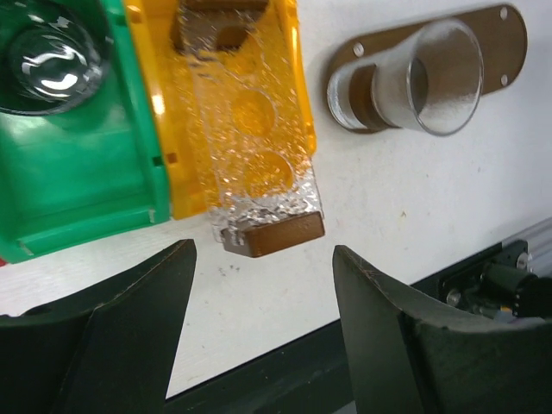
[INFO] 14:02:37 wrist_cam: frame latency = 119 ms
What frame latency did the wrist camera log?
The log gives a frame latency of 119 ms.
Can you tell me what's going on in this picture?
A gripper's two dark fingers hang over a white surface holding a green tray, an orange bin with a clear plastic rack on it, and a clear cup lying on a brown holder.
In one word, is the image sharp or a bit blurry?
Blurry
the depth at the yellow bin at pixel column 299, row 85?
265 millimeters
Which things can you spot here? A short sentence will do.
I can see a green tray with a clear round container, an orange bin, a clear rack with brown ends, a clear cup, a brown holder and two dark gripper fingers.
